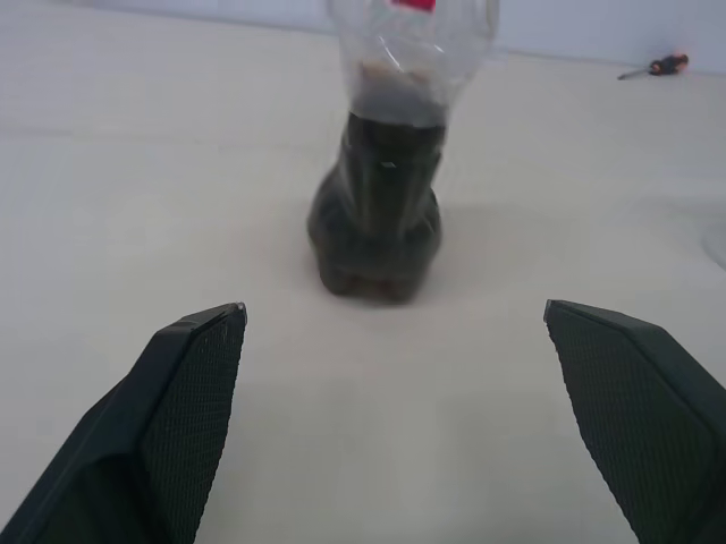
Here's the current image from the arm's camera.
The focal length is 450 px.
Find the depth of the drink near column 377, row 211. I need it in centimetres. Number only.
15.7

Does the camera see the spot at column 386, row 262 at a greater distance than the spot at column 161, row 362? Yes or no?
Yes

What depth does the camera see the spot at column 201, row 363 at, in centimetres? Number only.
7.6

